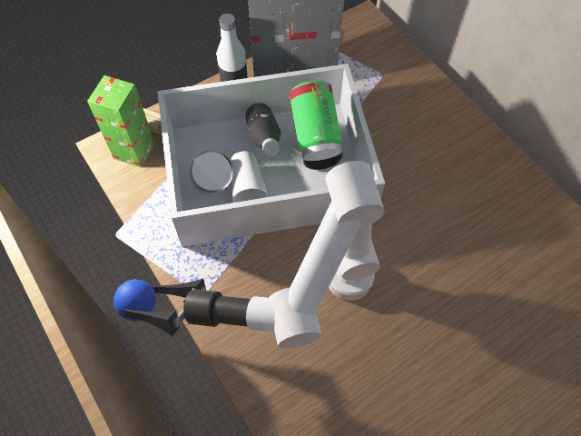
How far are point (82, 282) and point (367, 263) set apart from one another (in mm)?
1344

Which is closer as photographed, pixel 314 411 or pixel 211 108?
pixel 314 411

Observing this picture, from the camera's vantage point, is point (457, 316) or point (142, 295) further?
point (457, 316)

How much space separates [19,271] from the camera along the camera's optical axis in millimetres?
1025

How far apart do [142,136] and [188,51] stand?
1.417 m

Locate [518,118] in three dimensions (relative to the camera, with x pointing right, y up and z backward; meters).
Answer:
(0.504, 0.220, -1.335)

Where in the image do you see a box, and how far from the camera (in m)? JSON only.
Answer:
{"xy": [122, 120], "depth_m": 1.147}

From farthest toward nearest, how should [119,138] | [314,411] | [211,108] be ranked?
[211,108], [119,138], [314,411]

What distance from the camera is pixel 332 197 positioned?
869 millimetres

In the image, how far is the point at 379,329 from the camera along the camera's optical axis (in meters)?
1.123

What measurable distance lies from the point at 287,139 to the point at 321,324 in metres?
0.424

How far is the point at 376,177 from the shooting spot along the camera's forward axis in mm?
1147

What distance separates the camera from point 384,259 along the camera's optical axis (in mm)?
1191

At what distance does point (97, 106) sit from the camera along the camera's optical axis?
1.135 metres

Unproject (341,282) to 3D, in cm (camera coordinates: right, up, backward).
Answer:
(9.6, -12.1, -112.9)

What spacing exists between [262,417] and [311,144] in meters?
0.499

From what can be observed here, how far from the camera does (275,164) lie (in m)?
1.290

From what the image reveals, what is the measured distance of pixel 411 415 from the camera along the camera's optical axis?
1.050 m
